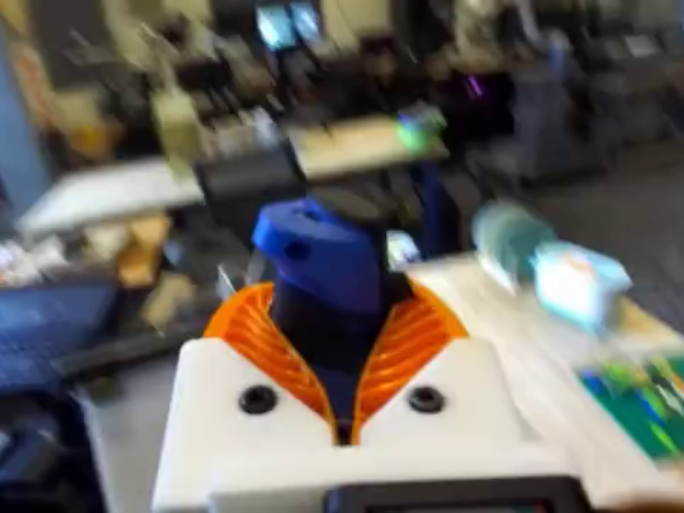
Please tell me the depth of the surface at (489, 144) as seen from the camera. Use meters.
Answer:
3.944
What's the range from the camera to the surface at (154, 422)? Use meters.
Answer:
0.346
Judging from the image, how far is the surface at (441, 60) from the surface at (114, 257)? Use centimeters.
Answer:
338.9
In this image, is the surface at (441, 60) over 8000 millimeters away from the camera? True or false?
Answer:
false
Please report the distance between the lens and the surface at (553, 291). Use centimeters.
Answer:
81.1
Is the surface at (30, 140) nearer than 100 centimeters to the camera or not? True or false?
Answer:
false
